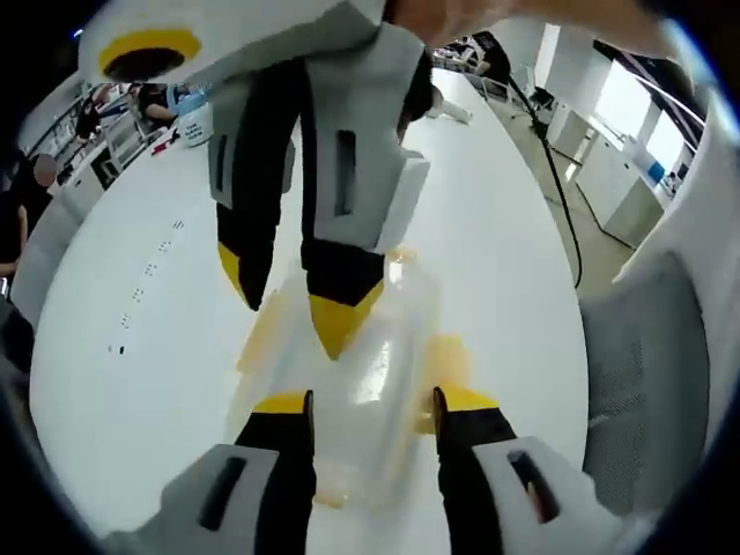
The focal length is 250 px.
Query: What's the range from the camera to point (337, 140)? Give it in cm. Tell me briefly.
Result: Depth: 6.2 centimetres.
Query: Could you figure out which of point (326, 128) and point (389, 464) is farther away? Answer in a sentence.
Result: Point (389, 464) is further.
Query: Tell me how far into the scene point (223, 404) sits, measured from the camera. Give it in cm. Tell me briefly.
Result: Roughly 17.4 centimetres from the viewpoint.
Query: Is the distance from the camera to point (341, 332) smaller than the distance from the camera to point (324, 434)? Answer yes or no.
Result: yes
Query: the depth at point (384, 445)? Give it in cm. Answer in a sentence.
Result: It's about 17.1 centimetres away.
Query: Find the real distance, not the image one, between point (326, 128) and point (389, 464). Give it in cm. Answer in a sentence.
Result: My estimate is 22.5 centimetres.
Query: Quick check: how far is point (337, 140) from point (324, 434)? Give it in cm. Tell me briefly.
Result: Estimated: 20.7 centimetres.
